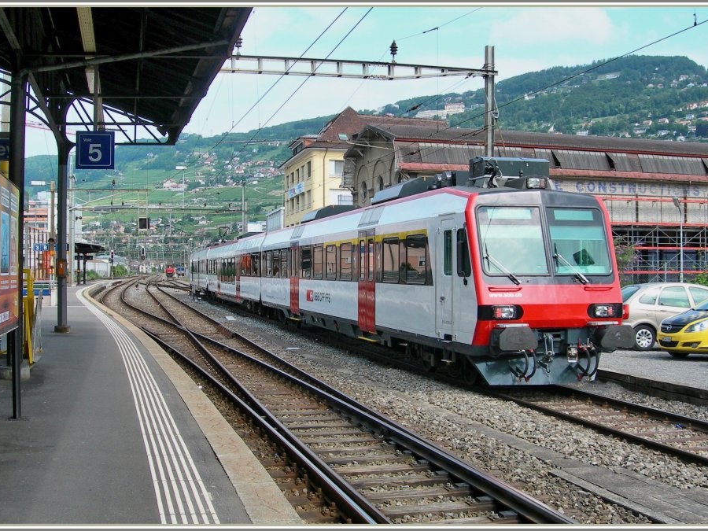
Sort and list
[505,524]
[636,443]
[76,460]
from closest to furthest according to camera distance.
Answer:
[505,524] < [76,460] < [636,443]

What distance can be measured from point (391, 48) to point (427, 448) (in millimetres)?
13246

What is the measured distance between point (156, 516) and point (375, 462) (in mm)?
2519

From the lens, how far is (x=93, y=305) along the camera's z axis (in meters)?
30.3

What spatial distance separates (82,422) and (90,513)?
10.1ft

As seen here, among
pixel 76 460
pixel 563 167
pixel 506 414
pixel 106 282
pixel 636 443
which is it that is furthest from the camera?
pixel 106 282

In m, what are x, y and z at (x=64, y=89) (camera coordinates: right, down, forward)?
(-6.76, -4.12, 16.90)

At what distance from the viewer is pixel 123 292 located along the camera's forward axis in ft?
149

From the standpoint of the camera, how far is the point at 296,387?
11179 millimetres

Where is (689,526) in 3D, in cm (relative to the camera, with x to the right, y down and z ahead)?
(232, 181, 505)

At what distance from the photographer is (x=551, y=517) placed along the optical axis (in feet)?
16.5

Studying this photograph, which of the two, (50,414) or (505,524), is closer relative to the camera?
(505,524)

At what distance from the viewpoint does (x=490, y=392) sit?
10.5 m

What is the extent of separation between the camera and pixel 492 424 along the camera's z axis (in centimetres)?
847

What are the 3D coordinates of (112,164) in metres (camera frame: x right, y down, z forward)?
(-5.22, -2.17, 15.62)

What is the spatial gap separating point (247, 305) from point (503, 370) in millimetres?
19022

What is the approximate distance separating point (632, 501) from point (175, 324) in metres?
18.9

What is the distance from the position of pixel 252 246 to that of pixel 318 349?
10.4 meters

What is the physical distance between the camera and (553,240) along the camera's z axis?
1024cm

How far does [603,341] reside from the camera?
33.1ft

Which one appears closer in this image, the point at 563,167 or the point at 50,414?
the point at 50,414

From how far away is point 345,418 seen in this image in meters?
8.89

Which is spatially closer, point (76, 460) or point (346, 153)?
point (76, 460)
